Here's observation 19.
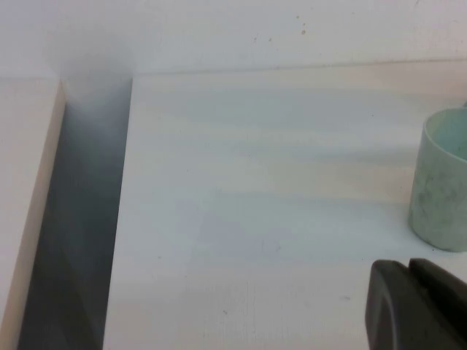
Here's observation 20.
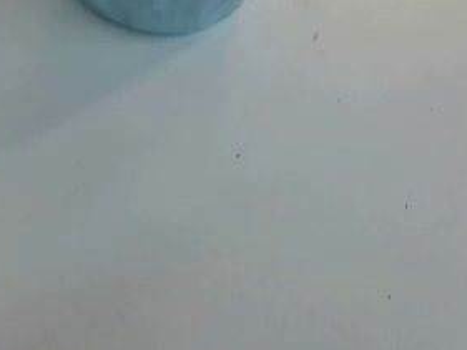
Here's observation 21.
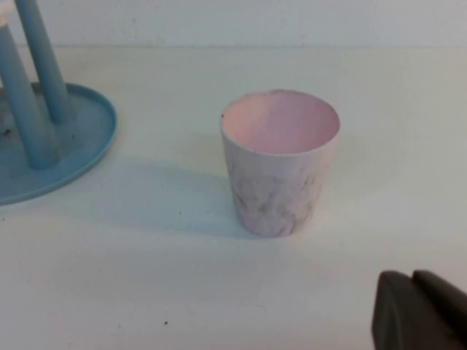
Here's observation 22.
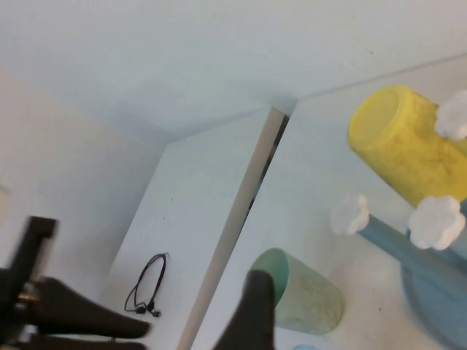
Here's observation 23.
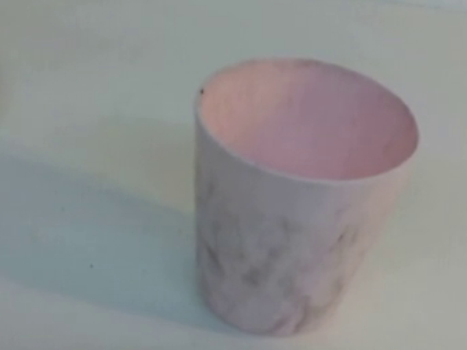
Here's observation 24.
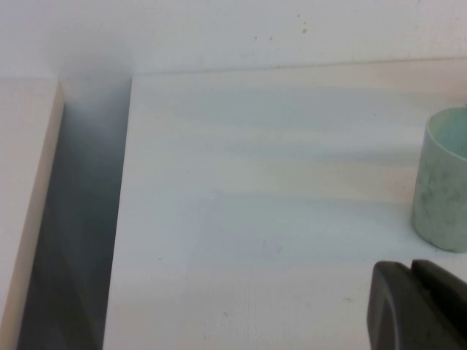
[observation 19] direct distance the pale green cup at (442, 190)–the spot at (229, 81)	356 mm
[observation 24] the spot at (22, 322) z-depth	354 mm
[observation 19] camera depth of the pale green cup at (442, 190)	301 mm
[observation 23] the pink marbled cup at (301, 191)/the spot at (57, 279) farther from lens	The spot at (57, 279)
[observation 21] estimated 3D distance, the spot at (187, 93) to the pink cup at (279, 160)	254 mm
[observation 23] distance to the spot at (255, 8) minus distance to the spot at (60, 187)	175 mm
